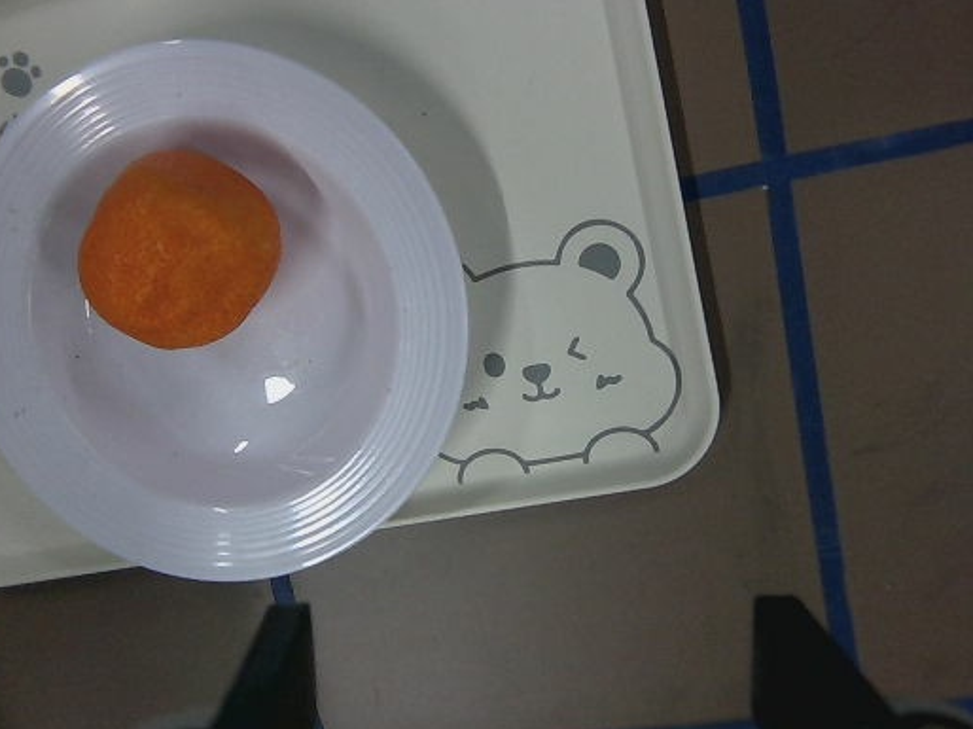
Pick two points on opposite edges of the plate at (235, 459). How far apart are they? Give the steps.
Physical size ≈ 22.6 cm
Opposite edges: (211, 42), (211, 578)
Size in pixels = 578 - 42 = 536 px
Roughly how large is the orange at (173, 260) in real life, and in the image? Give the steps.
Physical size ≈ 7.5 cm
Opposite edges: (127, 335), (231, 169)
Size in pixels = √((231 - 127)² + (335 - 169)²) = 196 px
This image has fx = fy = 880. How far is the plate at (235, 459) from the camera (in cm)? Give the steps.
Distance from the camera = focal length × physical size / size in pixels = 880 × 22.6 / 536 = 37.1 cm
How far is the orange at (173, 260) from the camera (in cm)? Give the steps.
Distance from the camera = focal length × physical size / size in pixels = 880 × 7.5 / 196 = 33.7 cm
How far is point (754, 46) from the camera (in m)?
0.34
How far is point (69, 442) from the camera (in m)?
0.41
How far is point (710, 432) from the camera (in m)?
0.36
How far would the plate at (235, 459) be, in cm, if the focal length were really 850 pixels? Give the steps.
Distance from the camera = focal length × physical size / size in pixels = 850 × 22.6 / 536 = 35.8 cm
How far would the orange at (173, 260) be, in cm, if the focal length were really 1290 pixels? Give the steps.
Distance from the camera = focal length × physical size / size in pixels = 1290 × 7.5 / 196 = 49.4 cm
